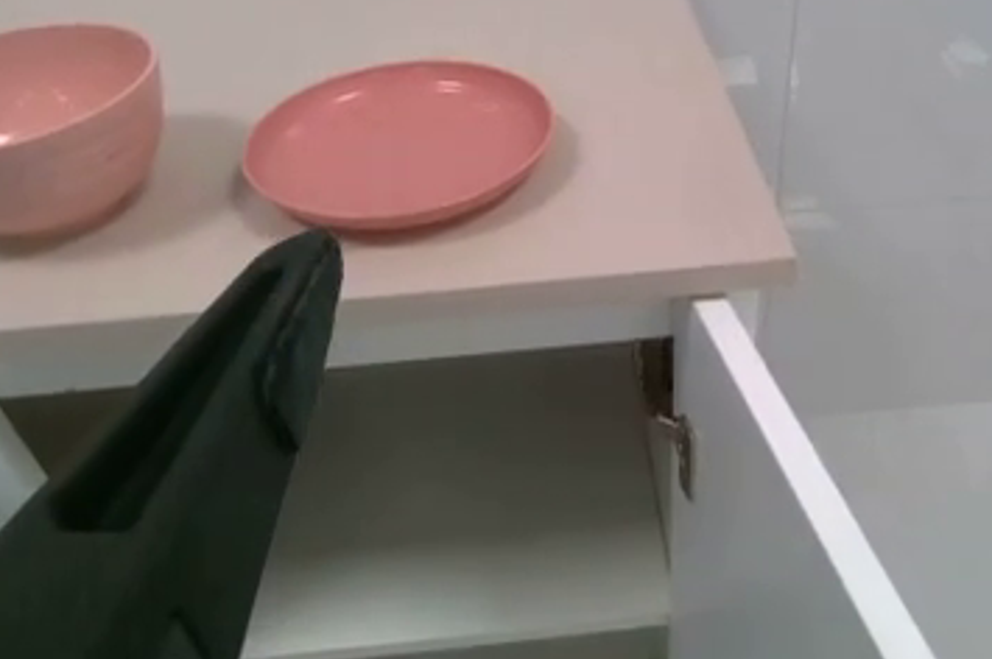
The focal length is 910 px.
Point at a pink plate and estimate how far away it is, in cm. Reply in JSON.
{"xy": [406, 141], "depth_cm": 52.8}
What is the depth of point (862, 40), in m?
1.036
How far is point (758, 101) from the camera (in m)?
1.070
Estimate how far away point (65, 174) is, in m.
0.428
